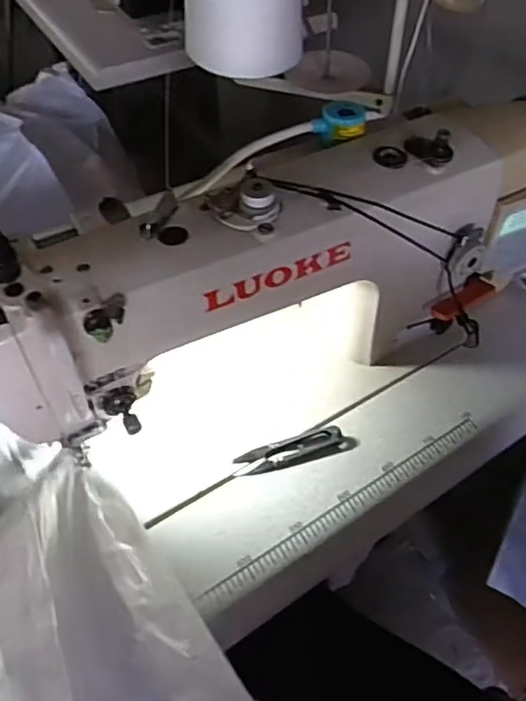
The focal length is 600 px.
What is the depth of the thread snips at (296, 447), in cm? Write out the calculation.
Endpoints: (239, 473), (347, 437)
Physical span ≈ 10.5 cm
Span in pixels = sqrt((347 - 239)^2 + (473 - 437)^2) = 114 px
Distance from the camera = focal length * physical span / span in pixels = 600 * 10.5 / 114 = 55.3 cm
